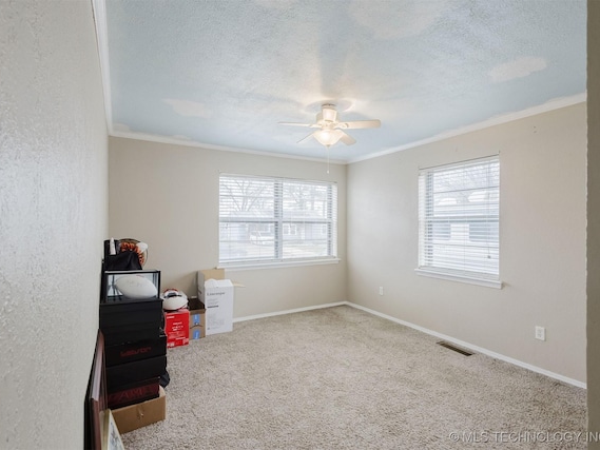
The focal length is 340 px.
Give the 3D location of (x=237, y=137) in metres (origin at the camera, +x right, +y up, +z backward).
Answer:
(-0.75, 1.06, -4.08)

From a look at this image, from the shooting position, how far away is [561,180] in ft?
9.52

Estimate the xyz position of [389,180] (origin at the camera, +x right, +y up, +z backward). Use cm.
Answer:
(126, 62, -468)

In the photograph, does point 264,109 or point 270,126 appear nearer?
point 264,109

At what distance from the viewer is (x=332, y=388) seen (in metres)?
2.77

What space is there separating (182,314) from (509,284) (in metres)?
3.42

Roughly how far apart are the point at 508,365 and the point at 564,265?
1.10 metres

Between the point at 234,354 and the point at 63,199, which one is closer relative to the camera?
the point at 63,199

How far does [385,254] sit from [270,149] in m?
2.20

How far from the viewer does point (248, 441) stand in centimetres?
212

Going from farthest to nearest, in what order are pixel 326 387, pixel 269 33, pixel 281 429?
pixel 326 387 > pixel 281 429 > pixel 269 33

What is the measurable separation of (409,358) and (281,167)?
3.08 m

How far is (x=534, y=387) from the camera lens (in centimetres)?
279

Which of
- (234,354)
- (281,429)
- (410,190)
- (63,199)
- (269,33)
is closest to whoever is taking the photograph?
(63,199)

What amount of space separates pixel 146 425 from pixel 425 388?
2.13m

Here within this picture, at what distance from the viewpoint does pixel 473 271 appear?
12.1ft

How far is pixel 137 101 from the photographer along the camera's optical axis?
2.95 m

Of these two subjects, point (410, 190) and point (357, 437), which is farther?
point (410, 190)

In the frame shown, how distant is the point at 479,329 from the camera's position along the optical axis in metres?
3.57

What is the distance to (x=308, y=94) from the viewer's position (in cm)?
268

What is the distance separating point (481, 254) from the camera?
3.61 m

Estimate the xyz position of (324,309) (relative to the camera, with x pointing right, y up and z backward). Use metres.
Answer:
(0.38, -1.32, -5.24)

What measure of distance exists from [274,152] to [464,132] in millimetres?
2476
